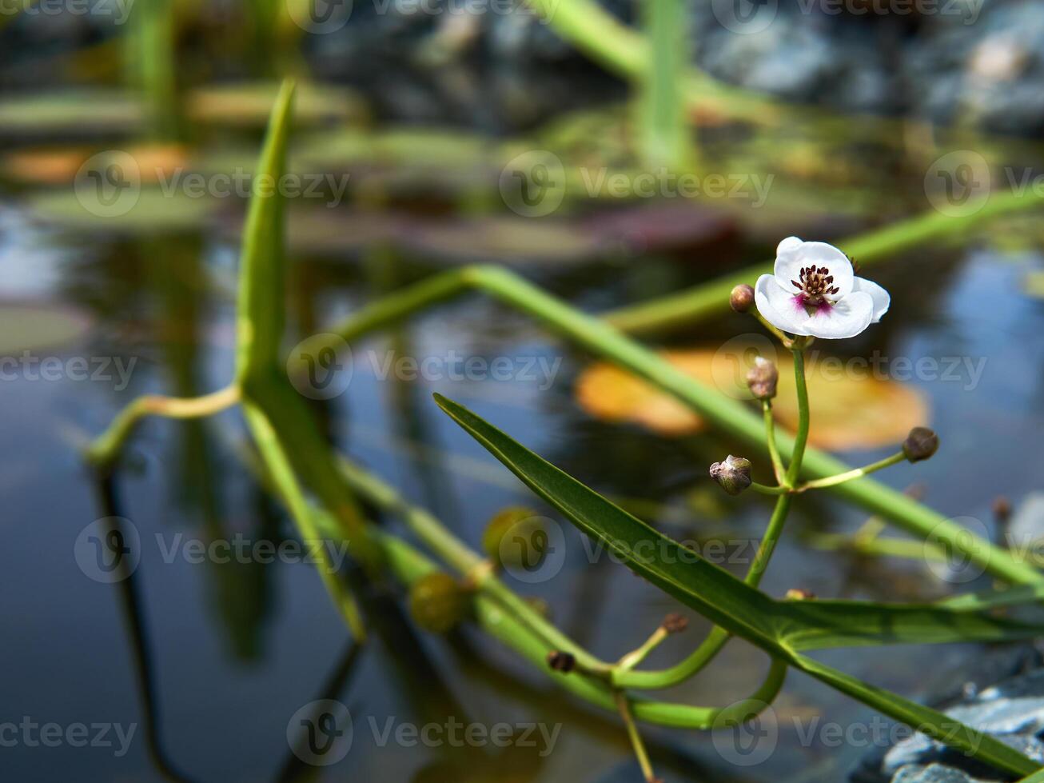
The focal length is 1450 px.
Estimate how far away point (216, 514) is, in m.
0.421
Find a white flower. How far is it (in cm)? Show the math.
Location: (818, 293)
Edges: (760, 277), (885, 312)
Span in the image = √((885 − 760)² + (312 − 277)²) = 130 px
Physical span ≈ 2.2 cm
Distance from the camera = focal length × physical span ÷ span in the image = 1450 × 2.2 ÷ 130 = 24.5 cm
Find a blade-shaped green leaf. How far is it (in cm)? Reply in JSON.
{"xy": [720, 583], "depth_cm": 26.7}
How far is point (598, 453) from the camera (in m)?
0.466
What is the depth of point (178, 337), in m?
0.543
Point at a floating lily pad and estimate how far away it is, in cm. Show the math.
Location: (715, 368)
Edges: (576, 387), (926, 413)
Span in the image = √((926 − 576)² + (413 − 387)²) = 351 px
Physical span ≈ 12.1 cm
Distance from the camera = focal length × physical span ÷ span in the image = 1450 × 12.1 ÷ 351 = 50.0 cm
